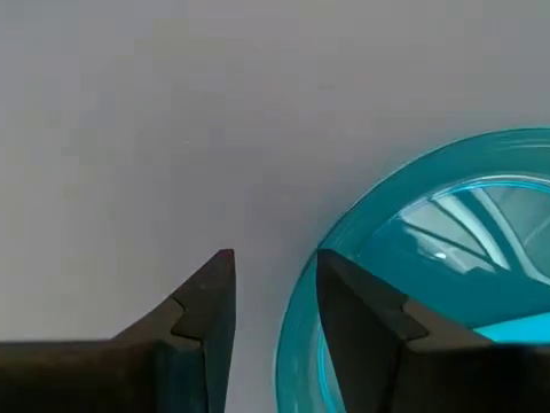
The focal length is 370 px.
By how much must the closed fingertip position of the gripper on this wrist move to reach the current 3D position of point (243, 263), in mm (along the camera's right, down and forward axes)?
(-12, 2, 19)

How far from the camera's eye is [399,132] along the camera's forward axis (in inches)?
5.01

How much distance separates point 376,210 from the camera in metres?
0.133

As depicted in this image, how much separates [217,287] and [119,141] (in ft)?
0.208

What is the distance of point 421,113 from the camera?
12.7 centimetres

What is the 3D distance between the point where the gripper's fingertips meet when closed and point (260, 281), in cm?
2.4

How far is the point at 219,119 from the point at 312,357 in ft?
0.306

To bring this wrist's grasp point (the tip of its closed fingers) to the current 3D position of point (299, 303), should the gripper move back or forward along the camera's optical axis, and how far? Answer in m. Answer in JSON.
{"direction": "forward", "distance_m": 0.026}

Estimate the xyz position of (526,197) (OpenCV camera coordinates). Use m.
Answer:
(0.089, -0.003, 0.140)

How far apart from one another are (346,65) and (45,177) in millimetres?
102

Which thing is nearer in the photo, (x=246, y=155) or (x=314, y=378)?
(x=246, y=155)

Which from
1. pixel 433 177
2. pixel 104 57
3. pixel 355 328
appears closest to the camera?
pixel 355 328

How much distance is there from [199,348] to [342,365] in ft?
0.143

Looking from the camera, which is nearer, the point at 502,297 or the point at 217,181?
the point at 217,181

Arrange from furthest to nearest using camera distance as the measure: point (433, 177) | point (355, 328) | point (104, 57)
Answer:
point (433, 177)
point (104, 57)
point (355, 328)

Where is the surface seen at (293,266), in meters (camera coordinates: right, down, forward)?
(0.006, 0.021, 0.132)

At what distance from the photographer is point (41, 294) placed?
0.393 ft

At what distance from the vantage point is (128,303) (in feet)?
0.412

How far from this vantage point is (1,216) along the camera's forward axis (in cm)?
11.2

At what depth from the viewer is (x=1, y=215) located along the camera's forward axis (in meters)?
0.112

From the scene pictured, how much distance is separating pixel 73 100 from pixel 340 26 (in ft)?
0.279

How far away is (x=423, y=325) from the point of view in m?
0.066

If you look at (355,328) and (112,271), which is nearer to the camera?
(355,328)

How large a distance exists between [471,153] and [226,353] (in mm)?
106

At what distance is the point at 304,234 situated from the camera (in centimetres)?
13.0

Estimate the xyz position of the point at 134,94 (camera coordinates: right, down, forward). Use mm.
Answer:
(-43, -34, 111)

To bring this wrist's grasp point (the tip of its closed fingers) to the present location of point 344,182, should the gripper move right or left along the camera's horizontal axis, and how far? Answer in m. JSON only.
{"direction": "right", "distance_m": 0.022}
